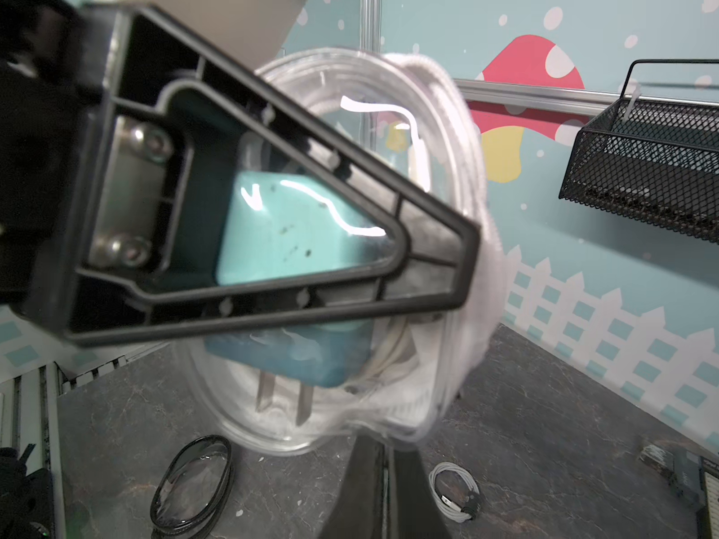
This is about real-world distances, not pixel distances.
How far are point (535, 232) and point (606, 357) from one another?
0.841ft

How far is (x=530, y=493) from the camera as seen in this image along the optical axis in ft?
1.31

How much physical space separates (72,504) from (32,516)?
0.03 m

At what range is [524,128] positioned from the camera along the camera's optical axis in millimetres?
529

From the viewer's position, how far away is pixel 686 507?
38.0cm

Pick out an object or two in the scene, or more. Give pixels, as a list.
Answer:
- white cable (472,504)
- teal charger (292,234)

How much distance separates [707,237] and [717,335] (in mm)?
261

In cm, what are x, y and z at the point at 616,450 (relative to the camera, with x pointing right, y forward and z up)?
(39.3, 43.9, -25.7)

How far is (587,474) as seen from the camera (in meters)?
0.41

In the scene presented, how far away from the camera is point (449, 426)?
1.554 ft

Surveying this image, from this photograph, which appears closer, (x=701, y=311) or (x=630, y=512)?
(x=630, y=512)

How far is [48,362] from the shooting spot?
1.912 ft

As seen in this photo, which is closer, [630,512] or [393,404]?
[393,404]

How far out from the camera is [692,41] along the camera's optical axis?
0.34 m

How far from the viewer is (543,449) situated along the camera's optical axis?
0.44 m

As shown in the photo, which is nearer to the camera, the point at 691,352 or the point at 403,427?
the point at 403,427

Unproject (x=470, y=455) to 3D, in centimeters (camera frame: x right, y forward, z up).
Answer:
(16.5, 44.0, -25.5)

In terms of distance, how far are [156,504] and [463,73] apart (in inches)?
31.42
